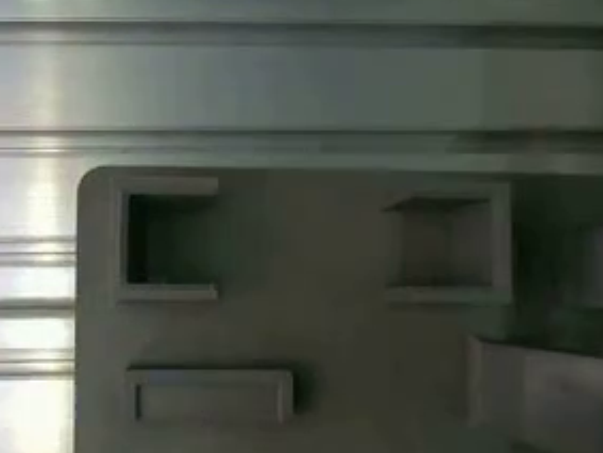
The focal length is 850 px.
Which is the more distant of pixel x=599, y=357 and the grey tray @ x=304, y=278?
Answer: the grey tray @ x=304, y=278
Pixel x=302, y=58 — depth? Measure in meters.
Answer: Its depth is about 0.316 meters.
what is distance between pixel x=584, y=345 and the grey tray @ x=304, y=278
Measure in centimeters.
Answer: That's roughly 10.7 centimeters.
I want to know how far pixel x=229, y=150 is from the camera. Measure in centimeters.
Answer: 31.1 centimeters or so.
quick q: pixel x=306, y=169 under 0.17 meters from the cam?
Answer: No
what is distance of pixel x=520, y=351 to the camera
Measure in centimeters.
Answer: Looks like 27.6 centimeters.
